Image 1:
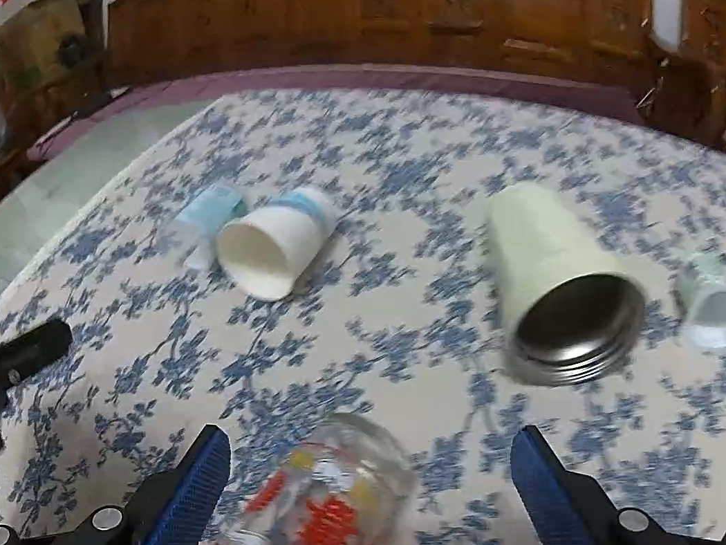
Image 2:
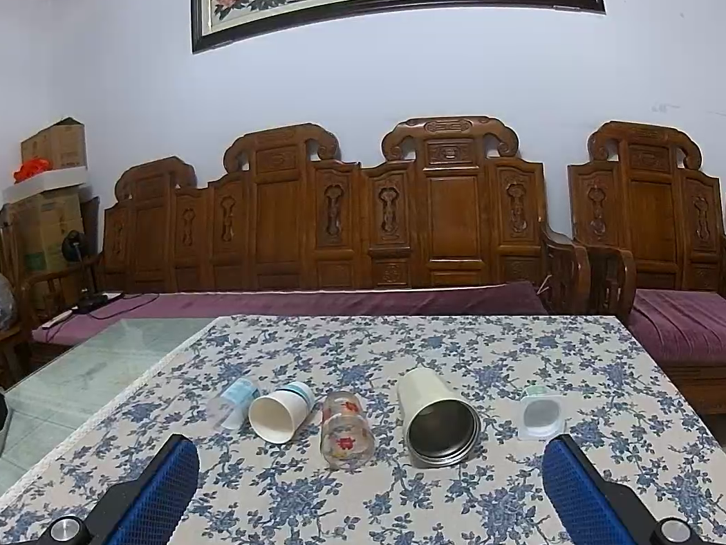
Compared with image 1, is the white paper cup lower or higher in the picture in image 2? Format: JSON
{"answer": "lower"}
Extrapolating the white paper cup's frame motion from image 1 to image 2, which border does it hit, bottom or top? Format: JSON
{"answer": "bottom"}
